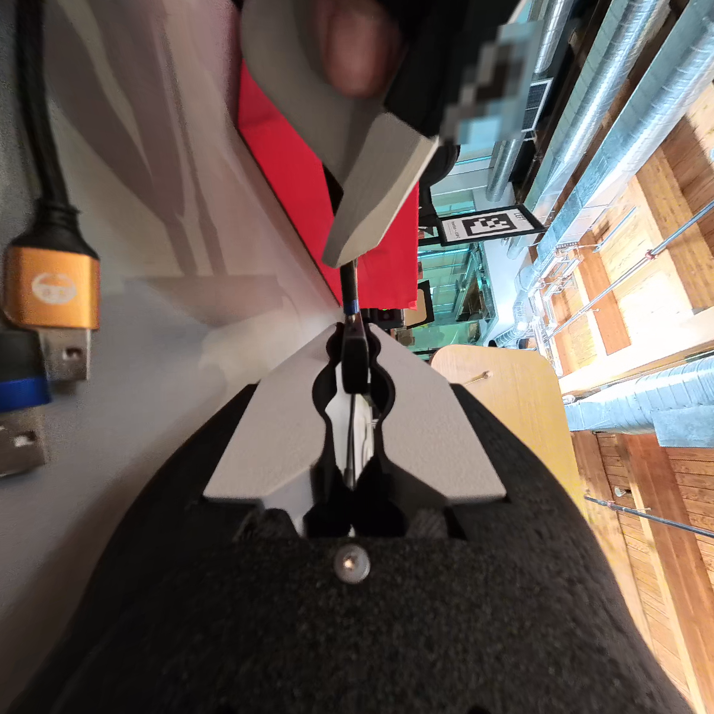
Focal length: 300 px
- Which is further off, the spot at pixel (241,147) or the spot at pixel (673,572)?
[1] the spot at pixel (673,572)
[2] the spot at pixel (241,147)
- 1
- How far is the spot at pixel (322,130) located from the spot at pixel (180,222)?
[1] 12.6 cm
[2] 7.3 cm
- 2
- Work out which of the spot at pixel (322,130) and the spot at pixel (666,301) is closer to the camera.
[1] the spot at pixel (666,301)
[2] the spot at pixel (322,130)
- 2
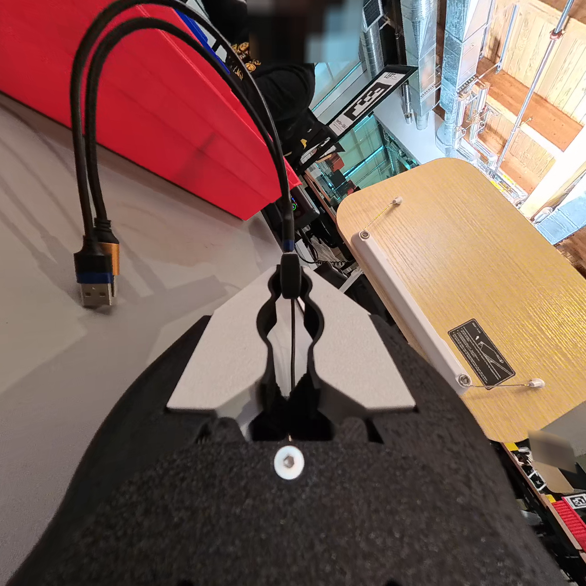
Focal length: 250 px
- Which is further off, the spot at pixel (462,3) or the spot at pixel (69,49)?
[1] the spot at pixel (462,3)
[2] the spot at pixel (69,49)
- 1
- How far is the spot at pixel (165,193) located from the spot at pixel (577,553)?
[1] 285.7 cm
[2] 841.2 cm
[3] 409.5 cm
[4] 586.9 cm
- 1
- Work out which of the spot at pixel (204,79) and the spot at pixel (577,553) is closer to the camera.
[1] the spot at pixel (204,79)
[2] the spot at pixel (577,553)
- 1
